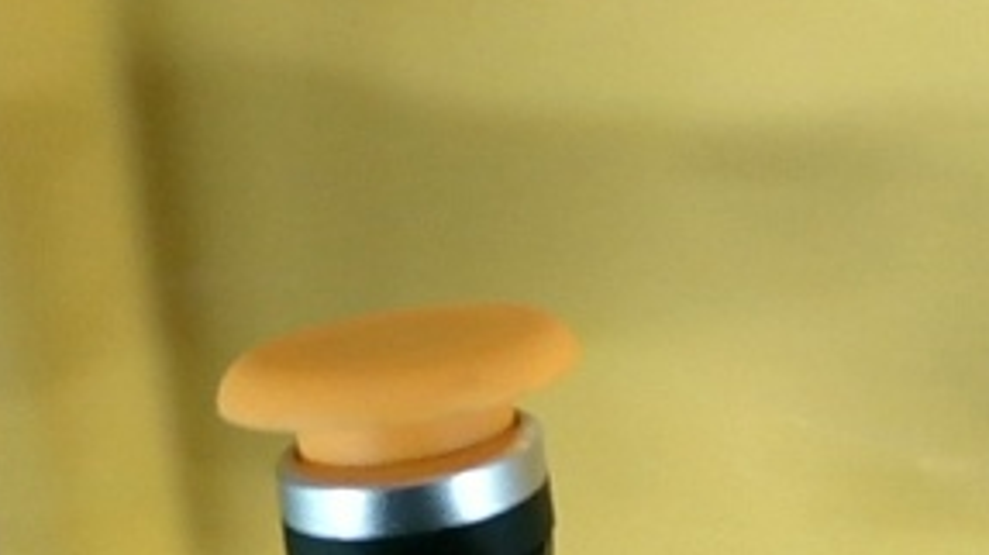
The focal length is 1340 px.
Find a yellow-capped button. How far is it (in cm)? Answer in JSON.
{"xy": [398, 387], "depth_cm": 14.4}
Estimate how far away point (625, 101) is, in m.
0.210
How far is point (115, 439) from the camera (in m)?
0.242
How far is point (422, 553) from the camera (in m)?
0.139
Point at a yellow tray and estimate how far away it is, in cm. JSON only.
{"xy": [932, 63], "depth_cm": 20.0}
